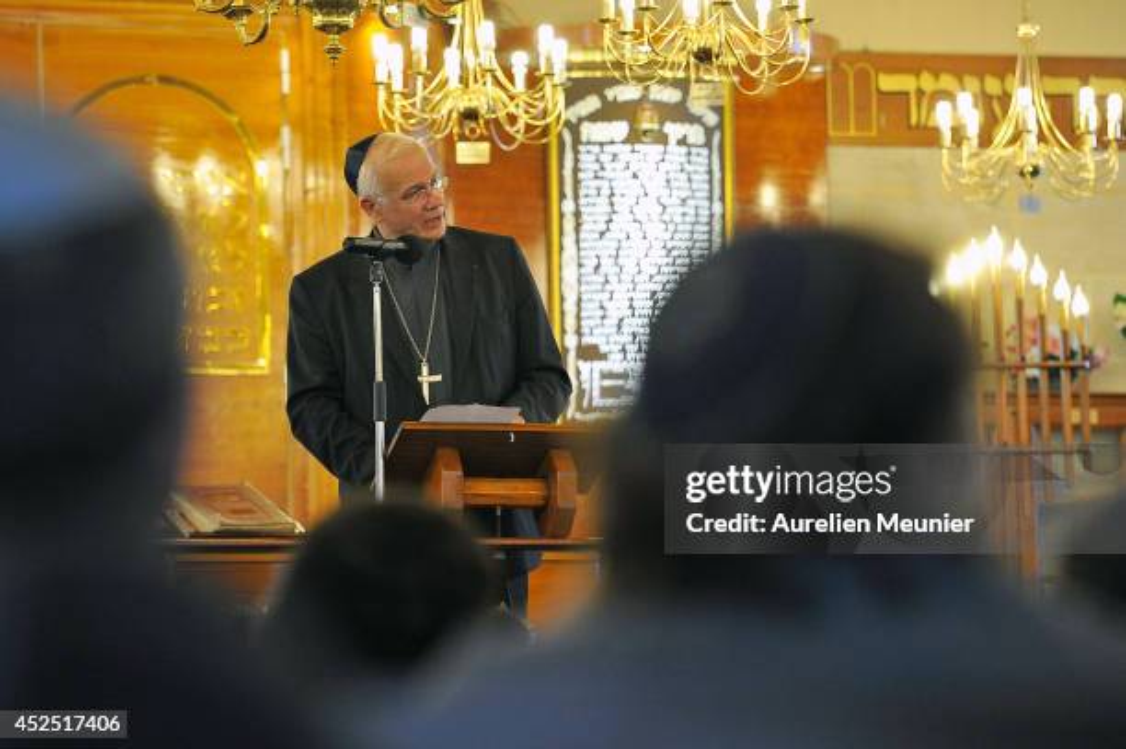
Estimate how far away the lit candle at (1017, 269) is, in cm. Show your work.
Edges: (1018, 239), (1018, 298)
Actual size across the line of sight ≈ 22.3 cm
Apparent size = 298 − 239 = 59 px
Focal length ≈ 4060 px
Depth = focal length × actual size ÷ apparent size = 4060 × 22.3 ÷ 59 = 1534.5 cm
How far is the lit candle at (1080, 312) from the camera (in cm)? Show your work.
Edges: (1080, 284), (1080, 348)
Actual size across the line of sight ≈ 26.7 cm
Apparent size = 348 − 284 = 64 px
Depth = focal length × actual size ÷ apparent size = 4060 × 26.7 ÷ 64 = 1693.8 cm
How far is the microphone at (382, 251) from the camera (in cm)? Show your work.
Edges: (343, 249), (422, 250)
Actual size across the line of sight ≈ 16.0 cm
Apparent size = √((422 − 343)² + (250 − 249)²) = 79 px
Depth = focal length × actual size ÷ apparent size = 4060 × 16.0 ÷ 79 = 822.3 cm
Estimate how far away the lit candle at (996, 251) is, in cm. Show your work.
Edges: (994, 226), (996, 268)
Actual size across the line of sight ≈ 15.1 cm
Apparent size = √((996 − 994)² + (268 − 226)²) = 42 px
Depth = focal length × actual size ÷ apparent size = 4060 × 15.1 ÷ 42 = 1459.7 cm
